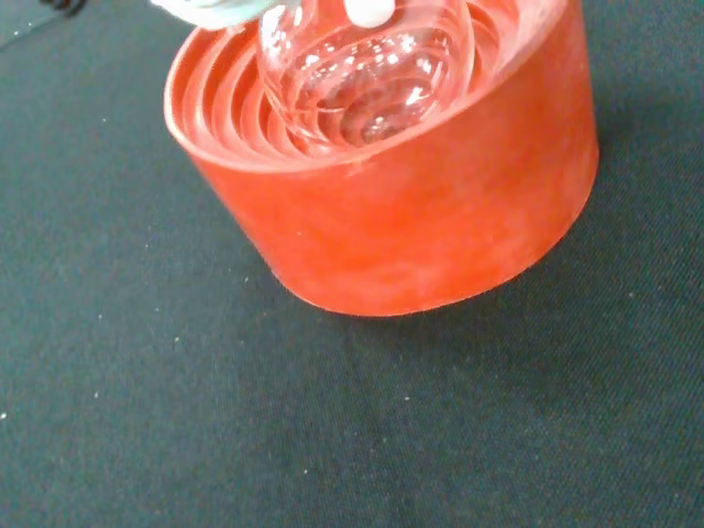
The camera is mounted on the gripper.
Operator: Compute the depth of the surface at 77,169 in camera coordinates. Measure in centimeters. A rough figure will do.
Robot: Roughly 25 centimeters from the viewpoint.
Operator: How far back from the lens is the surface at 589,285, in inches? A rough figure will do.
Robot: Estimated at 6 inches.
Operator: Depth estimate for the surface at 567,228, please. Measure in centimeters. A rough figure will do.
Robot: Its depth is about 16 centimeters.
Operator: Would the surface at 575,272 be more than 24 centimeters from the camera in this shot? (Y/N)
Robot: N
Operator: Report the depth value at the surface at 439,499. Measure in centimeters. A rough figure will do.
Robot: Depth: 13 centimeters.
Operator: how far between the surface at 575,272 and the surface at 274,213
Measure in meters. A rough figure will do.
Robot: approx 0.07 meters
